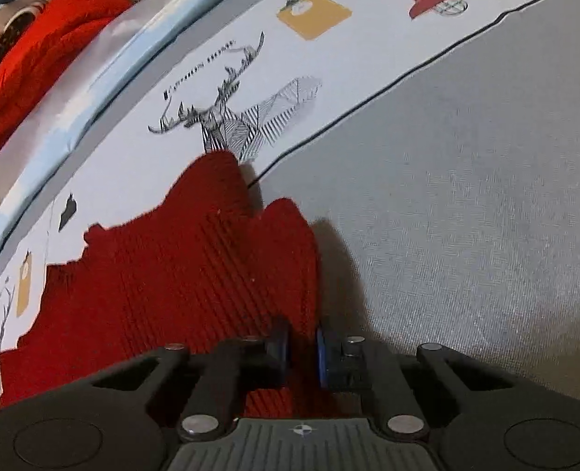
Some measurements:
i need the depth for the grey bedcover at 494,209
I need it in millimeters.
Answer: 173mm
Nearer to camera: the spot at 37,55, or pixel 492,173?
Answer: pixel 492,173
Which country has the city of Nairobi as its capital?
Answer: Nairobi is the capital of Kenya.
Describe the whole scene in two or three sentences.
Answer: A piece of red fabric lies bunched up on a flat cloth surface with broad grey and whitish areas, dark leafy vine lines and small patches of colour. Black gripper parts reach in from the bottom edge, close to the red fabric.
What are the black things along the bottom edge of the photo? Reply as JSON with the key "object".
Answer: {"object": "gripper fingers"}
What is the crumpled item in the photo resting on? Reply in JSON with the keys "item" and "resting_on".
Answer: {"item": "red cloth", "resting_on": "patterned fabric cover"}
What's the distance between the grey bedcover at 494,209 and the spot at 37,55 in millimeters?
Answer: 865mm
